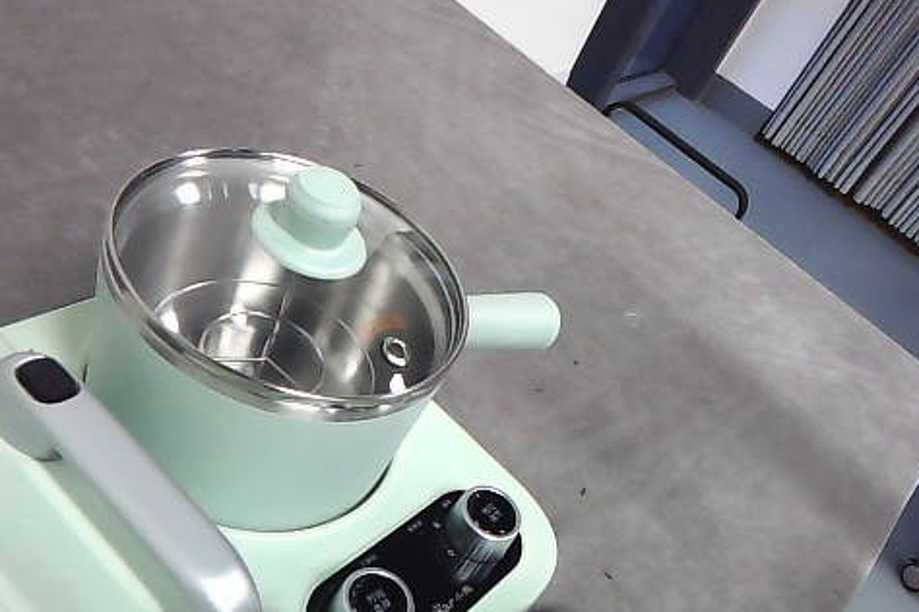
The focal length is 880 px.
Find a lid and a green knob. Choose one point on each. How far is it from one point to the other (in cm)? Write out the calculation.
Lid: pixel (274, 275), depth ≈ 37.8 cm
Green knob: pixel (307, 231), depth ≈ 34.9 cm
Gap across the image ≈ 2.1 cm
Depth gap = 37.8 - 34.9 = 2.9 cm
Total distance = sqrt(gap across the image^2 + depth gap^2) = sqrt(2.1^2 + 2.9^2) = 3.6 cm
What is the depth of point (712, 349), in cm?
74.3
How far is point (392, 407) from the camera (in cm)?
35.5
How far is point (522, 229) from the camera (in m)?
0.76
